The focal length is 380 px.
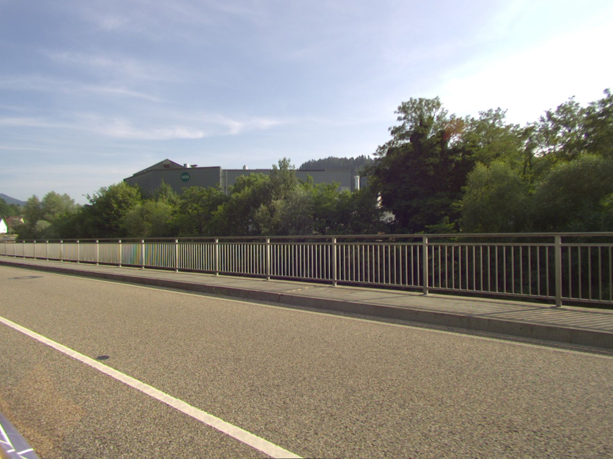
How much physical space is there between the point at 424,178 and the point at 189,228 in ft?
107

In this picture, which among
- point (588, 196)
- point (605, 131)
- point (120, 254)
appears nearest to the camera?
point (120, 254)

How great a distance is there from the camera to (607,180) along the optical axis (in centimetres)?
2560

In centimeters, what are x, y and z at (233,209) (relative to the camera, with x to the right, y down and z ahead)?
(-907, -240, 4697)

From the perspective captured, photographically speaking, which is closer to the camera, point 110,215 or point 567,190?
point 567,190

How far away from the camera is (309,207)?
37.9 m

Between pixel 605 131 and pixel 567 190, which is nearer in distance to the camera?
pixel 567 190

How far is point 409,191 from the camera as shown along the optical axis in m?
37.0

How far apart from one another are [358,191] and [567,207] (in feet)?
69.1

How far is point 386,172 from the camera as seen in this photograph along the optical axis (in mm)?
40601

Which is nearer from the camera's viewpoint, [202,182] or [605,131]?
[605,131]

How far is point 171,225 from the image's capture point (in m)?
51.2

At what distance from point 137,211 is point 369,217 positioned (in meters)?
42.9

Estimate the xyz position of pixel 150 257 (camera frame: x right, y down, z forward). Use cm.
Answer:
(-600, 105, 1460)

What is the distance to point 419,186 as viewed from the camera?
121 feet

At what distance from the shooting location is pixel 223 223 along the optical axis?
148 feet

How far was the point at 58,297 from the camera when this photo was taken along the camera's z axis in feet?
31.1

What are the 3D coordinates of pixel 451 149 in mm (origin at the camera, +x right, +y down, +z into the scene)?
(13590, -7306, 36232)

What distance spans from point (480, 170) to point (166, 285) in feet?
87.4

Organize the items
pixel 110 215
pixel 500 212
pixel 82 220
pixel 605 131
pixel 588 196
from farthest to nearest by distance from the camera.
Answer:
pixel 82 220
pixel 110 215
pixel 605 131
pixel 500 212
pixel 588 196

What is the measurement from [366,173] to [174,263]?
98.1 ft

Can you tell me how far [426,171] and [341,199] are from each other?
30.2 ft

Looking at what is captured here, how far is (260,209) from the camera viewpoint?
129 ft
